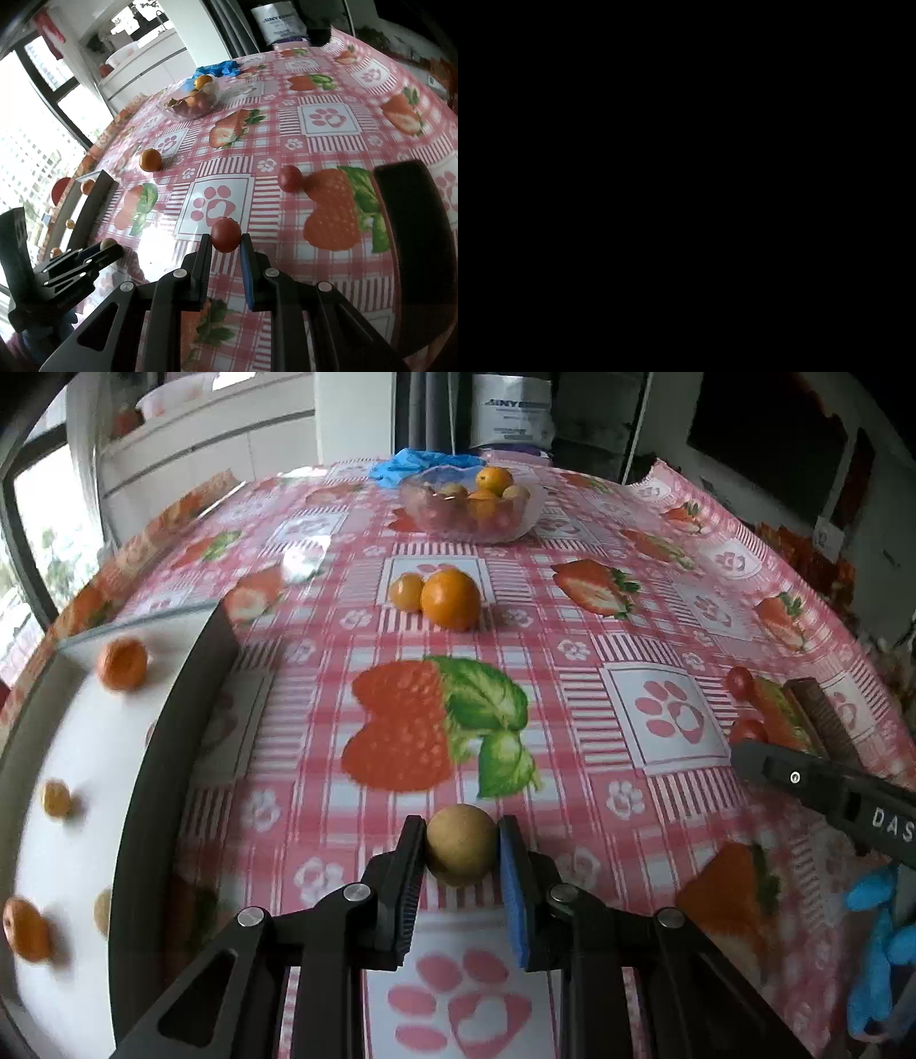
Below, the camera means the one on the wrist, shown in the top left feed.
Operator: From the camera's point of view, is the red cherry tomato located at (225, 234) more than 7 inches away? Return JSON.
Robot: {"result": false}
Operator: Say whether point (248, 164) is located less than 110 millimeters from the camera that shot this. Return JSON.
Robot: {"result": false}
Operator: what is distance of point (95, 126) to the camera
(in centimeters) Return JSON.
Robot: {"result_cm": 157.0}
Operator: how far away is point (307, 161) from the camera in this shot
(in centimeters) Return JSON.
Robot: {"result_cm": 15.3}
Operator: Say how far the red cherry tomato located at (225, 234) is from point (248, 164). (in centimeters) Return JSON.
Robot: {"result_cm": 9.4}
